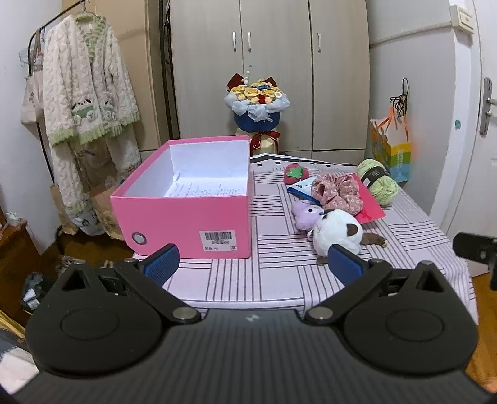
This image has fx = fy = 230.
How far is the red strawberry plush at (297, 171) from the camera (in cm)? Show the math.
Real span ≈ 6.3 cm
Edges: (283, 176), (307, 169)
Span in pixels = √((307 - 283)² + (176 - 169)²) = 25 px
Depth = focal length × real span / span in pixels = 230 × 6.3 / 25 = 58.0 cm
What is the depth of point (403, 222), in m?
0.40
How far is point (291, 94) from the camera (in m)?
1.10
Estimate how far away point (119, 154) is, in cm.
117.9
